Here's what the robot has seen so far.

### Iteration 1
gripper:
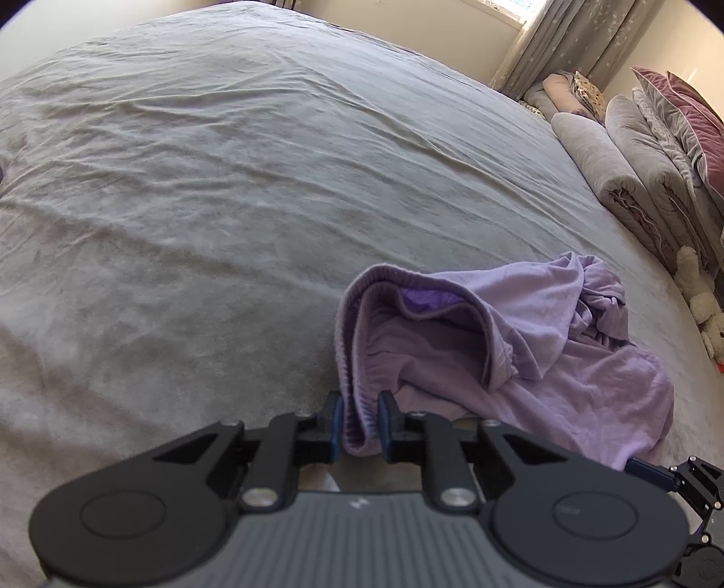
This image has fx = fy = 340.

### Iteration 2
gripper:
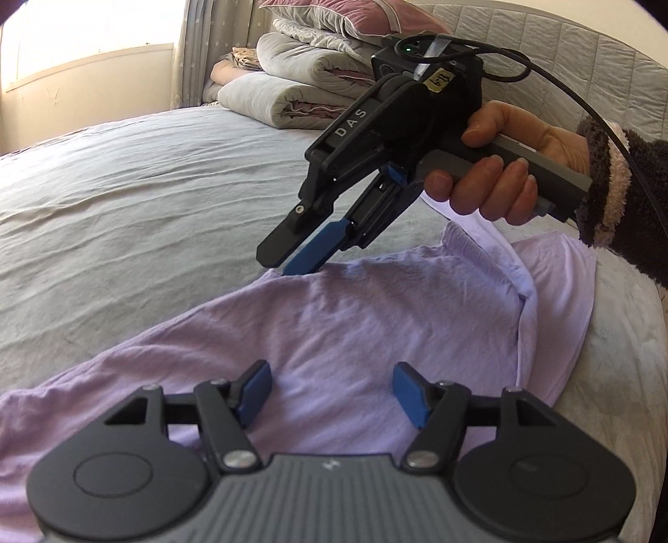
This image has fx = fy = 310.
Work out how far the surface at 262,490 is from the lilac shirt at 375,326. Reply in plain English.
Close to 0.149 meters.
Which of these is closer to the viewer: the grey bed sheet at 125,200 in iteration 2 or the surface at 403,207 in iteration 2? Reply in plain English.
The surface at 403,207 in iteration 2 is the nearer one.
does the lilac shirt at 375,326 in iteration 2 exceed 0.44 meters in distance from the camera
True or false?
False.
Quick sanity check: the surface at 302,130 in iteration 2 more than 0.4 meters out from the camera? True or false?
True.
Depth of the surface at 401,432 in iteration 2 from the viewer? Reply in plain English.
I'd say 0.135 meters.
